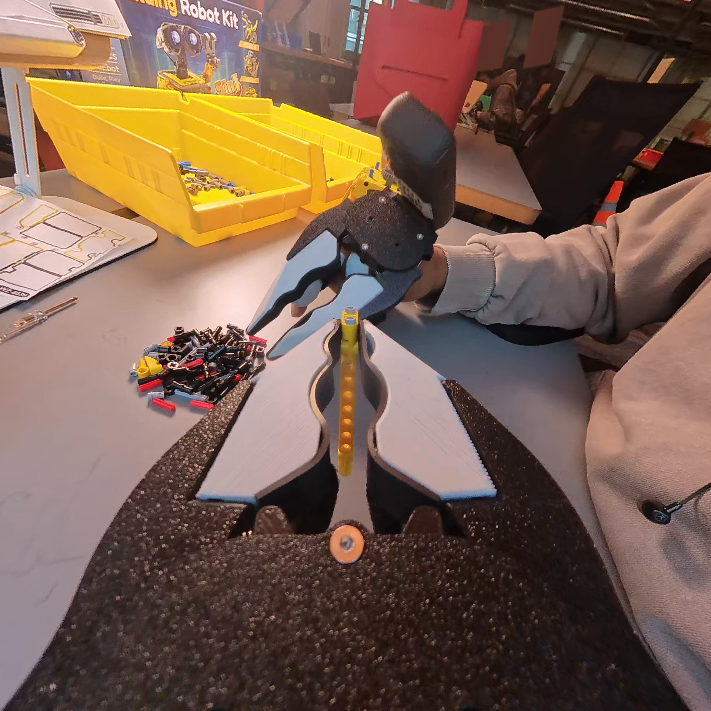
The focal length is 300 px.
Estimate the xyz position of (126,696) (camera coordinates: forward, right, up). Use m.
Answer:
(0.037, -0.029, -0.043)

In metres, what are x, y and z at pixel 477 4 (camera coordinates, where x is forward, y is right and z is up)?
(4.354, 1.776, 5.122)

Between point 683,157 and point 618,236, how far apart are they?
3.40 meters

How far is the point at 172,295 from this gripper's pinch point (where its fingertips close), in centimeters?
23.5

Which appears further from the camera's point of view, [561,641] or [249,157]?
[249,157]

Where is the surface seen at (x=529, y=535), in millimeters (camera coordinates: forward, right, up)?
(57, 33, -35)

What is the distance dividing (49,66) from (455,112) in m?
0.93

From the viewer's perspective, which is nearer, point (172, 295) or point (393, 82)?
point (172, 295)

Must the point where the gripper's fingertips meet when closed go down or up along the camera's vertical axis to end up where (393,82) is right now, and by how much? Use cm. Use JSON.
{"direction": "up", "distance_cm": 75.9}

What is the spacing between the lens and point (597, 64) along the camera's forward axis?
439.0cm

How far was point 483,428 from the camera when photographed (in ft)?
0.26

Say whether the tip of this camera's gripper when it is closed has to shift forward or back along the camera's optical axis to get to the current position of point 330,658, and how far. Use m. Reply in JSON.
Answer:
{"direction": "back", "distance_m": 0.112}

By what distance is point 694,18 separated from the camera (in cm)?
381.0

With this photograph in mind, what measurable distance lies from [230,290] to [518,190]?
0.72 metres

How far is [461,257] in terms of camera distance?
30.6cm

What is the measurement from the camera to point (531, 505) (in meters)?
0.06

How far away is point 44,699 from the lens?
39mm

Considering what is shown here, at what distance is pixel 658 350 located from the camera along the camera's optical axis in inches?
8.77

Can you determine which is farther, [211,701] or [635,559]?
[635,559]

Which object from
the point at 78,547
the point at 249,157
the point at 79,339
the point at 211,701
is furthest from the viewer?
the point at 249,157

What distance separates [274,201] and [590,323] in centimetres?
42.7

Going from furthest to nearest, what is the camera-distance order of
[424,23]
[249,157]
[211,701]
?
[424,23] → [249,157] → [211,701]

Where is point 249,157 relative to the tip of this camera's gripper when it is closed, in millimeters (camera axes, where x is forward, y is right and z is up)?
(328, -171, 304)

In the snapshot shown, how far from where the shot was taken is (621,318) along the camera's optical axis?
33.1 centimetres

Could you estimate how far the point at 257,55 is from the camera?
1.863 feet

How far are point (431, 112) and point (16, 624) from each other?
0.30 m

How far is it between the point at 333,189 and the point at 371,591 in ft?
1.75
